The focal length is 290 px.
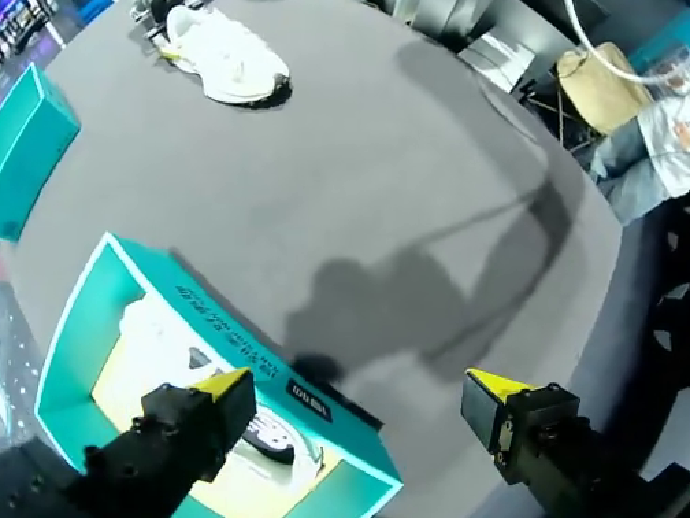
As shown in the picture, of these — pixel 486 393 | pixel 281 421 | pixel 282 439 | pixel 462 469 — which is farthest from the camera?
pixel 462 469

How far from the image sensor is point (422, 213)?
38.8 centimetres

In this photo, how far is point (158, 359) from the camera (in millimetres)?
256

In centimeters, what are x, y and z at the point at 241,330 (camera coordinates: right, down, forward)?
(-12.6, 8.5, 32.8)

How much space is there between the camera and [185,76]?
0.396 metres

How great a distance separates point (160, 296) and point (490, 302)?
1.329ft

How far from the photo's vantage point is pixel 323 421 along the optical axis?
0.802 feet

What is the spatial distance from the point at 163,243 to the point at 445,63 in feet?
1.876

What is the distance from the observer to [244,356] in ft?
0.828

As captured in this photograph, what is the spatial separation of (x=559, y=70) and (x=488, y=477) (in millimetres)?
1782

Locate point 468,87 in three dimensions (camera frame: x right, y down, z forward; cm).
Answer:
(22.2, -32.5, 43.6)

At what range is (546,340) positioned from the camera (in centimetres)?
37.7

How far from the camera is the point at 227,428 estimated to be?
0.272 ft

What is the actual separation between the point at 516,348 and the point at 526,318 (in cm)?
5.0

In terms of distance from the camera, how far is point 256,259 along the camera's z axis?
360 mm

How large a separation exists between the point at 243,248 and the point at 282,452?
0.257 metres

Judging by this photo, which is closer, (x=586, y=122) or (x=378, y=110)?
(x=378, y=110)

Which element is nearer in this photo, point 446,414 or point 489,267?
point 446,414

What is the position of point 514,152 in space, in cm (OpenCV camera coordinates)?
(29.1, -19.1, 42.1)

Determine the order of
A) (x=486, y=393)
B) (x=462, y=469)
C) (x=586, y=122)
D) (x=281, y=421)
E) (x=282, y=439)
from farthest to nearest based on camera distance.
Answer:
(x=586, y=122) → (x=462, y=469) → (x=282, y=439) → (x=281, y=421) → (x=486, y=393)

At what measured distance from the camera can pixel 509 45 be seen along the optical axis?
30.10 inches

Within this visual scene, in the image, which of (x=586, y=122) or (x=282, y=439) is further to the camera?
(x=586, y=122)

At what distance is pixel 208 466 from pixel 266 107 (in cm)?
45.1
